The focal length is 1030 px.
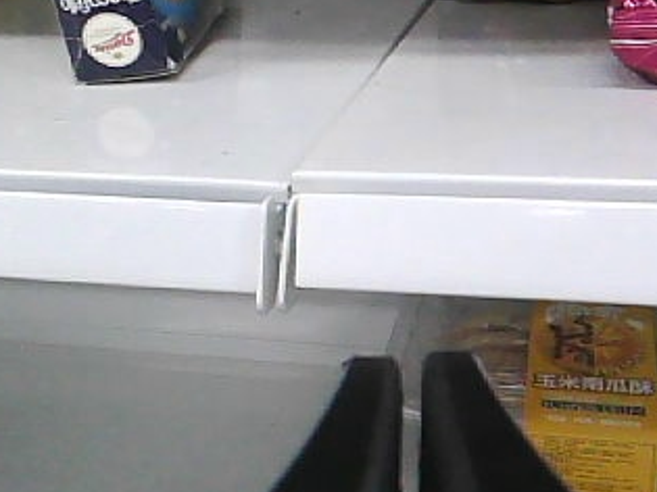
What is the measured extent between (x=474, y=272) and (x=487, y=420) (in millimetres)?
196

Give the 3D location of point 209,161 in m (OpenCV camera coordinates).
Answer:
(-0.039, -0.028, 0.345)

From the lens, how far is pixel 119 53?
42.2cm

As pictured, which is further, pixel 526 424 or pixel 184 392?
pixel 184 392

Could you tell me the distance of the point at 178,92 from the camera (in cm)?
42.0

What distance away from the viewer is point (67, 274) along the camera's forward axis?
13.43 inches

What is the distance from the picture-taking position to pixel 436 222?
0.30m

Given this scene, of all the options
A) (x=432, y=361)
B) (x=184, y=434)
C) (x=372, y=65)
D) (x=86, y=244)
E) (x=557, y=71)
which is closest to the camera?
(x=432, y=361)

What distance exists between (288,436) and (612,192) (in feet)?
1.50

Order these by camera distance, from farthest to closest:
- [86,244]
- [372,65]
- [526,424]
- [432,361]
1. [526,424]
2. [372,65]
3. [86,244]
4. [432,361]

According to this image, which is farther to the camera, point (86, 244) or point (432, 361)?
point (86, 244)

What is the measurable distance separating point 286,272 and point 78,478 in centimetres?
42.6

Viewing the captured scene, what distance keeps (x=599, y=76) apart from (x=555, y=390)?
229 mm

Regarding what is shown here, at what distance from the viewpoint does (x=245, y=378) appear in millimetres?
771

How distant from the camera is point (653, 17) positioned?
13.62 inches

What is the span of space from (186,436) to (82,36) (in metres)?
0.37

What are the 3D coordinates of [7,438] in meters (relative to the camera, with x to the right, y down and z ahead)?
(-0.217, 0.130, 0.735)

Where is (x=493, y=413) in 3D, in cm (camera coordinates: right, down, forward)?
(1.6, 1.7, 10.2)

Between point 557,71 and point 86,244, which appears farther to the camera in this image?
point 557,71

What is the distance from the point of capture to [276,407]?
738 millimetres

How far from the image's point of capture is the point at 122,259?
13.22 inches

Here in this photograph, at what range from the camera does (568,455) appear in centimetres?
55.5

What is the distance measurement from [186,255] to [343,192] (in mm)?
56
